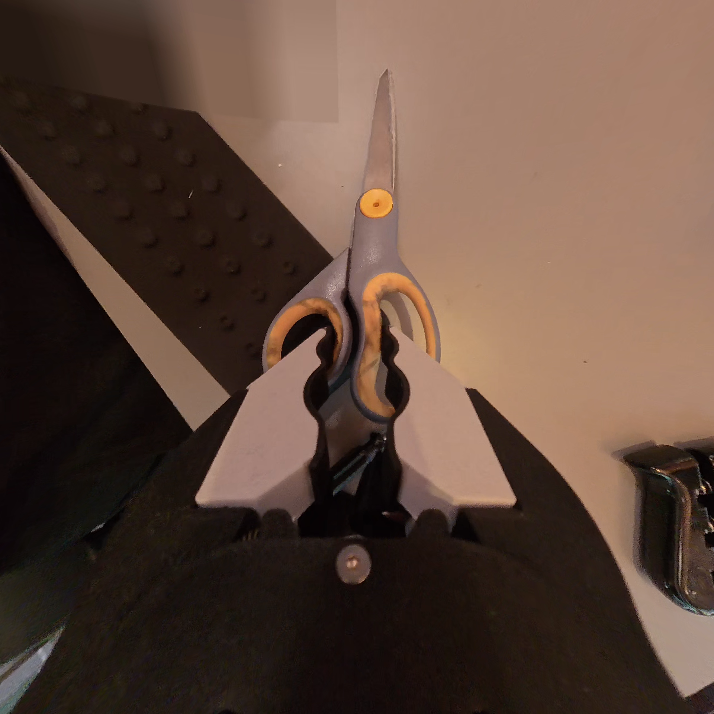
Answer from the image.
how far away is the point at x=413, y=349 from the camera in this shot 11.3 cm.
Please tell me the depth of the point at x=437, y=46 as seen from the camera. 17.8 cm.
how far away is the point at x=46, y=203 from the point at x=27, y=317 8.8 cm.
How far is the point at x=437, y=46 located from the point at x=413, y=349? 19.5 cm.
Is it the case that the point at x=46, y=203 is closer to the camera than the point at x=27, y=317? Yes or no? No.
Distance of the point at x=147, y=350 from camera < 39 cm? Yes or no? Yes.
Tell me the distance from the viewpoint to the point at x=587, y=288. 17.7 cm.
